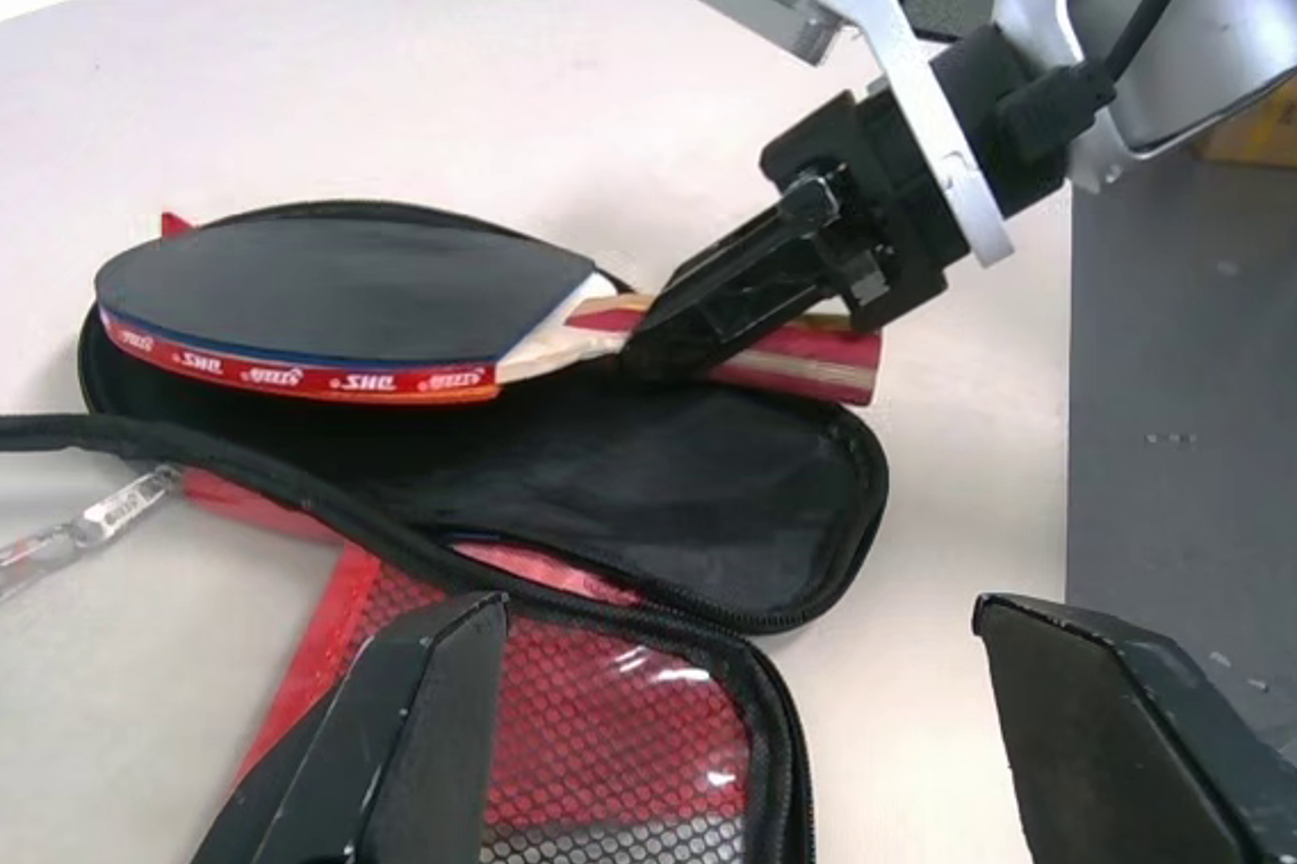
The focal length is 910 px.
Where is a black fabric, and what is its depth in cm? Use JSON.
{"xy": [730, 502], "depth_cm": 26.6}
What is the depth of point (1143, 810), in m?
0.069
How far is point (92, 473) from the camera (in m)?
0.260
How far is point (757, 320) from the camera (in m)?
0.263
